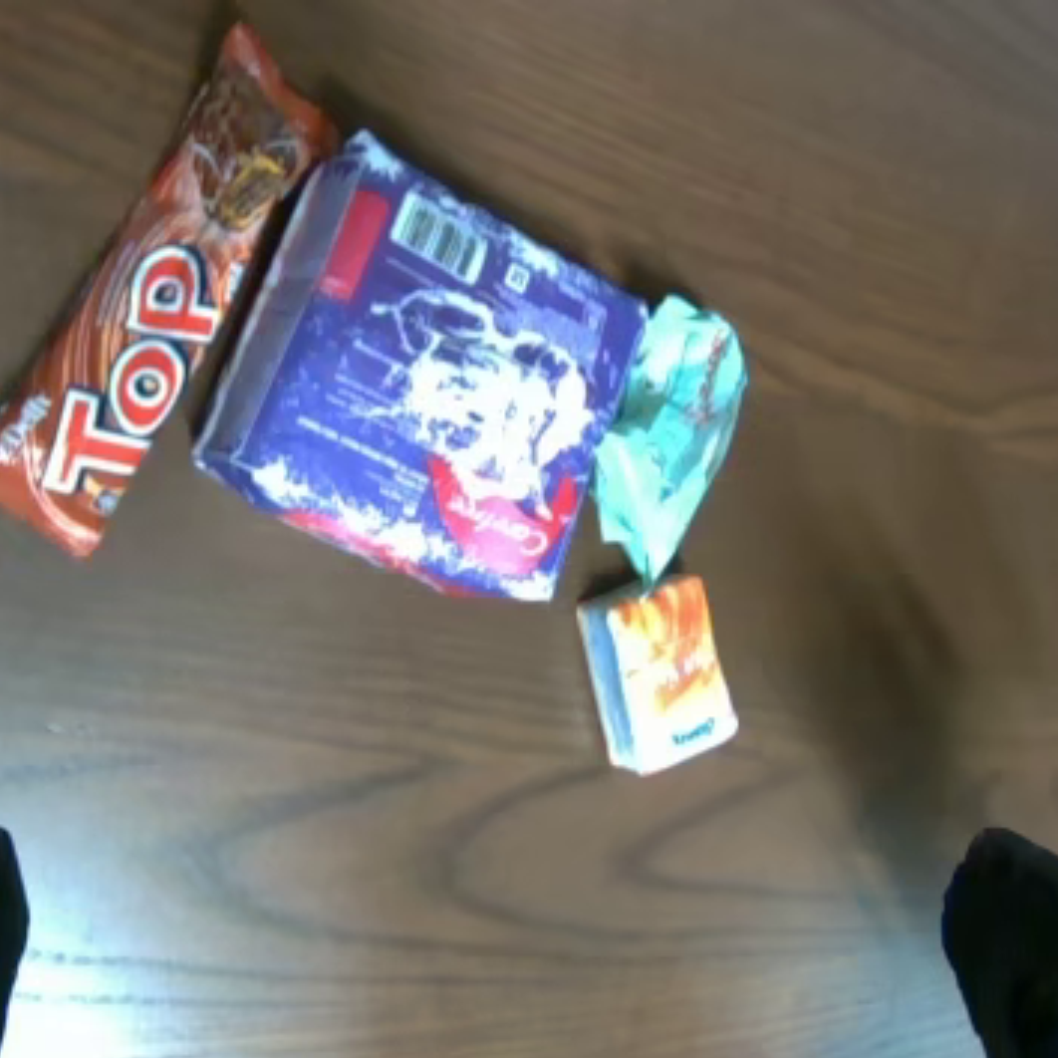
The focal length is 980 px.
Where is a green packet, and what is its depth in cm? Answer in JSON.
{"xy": [664, 446], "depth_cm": 38.2}
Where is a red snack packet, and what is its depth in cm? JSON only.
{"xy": [67, 443], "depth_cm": 30.3}
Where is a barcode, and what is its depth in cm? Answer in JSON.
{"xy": [431, 234], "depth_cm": 31.7}
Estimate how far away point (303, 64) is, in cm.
35.4
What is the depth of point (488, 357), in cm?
32.4
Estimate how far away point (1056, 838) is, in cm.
58.1
